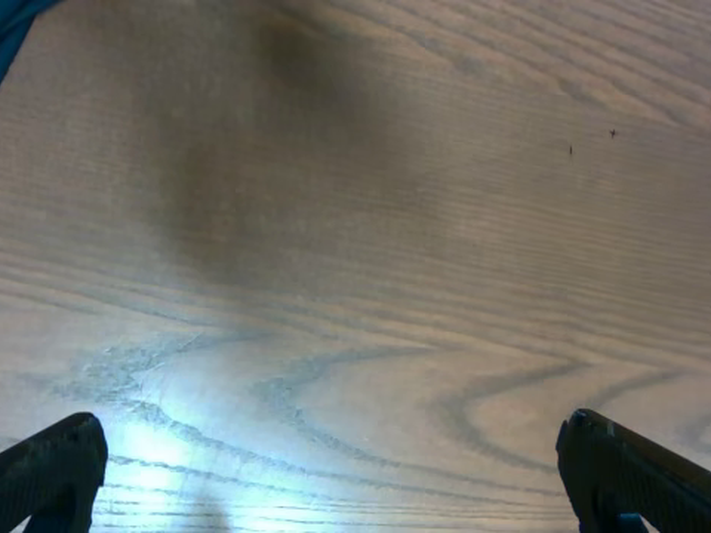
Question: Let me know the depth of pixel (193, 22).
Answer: 27.0 cm

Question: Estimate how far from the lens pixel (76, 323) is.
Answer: 24.9 cm

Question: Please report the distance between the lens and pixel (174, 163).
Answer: 26.5 cm

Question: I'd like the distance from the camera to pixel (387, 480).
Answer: 29.5 cm

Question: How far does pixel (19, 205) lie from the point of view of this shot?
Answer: 24.3 cm

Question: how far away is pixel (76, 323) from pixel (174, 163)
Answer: 10.1 cm

